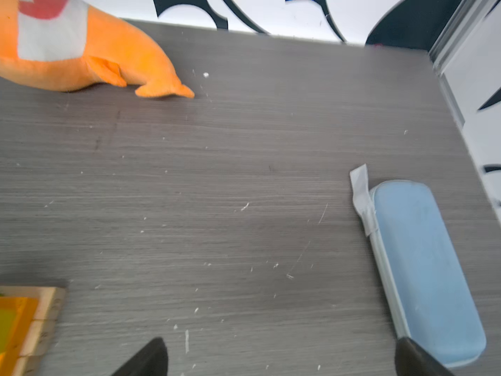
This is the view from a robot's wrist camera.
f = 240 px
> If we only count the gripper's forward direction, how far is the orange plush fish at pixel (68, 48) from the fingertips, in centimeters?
24.8
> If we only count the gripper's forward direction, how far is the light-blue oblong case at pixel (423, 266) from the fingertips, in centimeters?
11.9
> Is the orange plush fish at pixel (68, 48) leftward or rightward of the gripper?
left
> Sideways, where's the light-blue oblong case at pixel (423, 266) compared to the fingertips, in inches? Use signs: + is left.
-5.5
